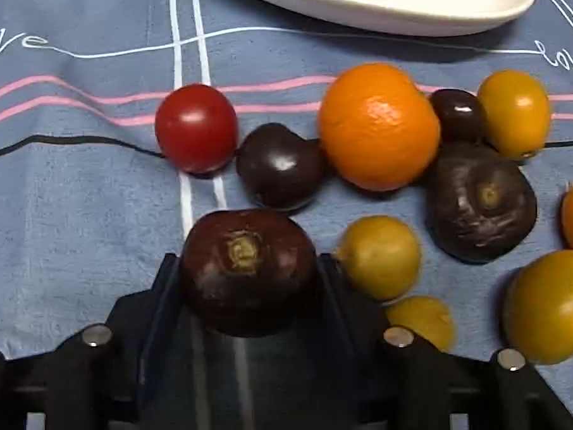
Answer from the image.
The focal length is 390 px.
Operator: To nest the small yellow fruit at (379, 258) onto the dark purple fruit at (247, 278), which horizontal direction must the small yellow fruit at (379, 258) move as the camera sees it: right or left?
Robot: Left.
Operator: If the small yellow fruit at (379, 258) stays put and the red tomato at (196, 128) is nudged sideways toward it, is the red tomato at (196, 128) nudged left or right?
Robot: Right.
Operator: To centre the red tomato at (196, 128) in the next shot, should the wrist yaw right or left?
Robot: Left.
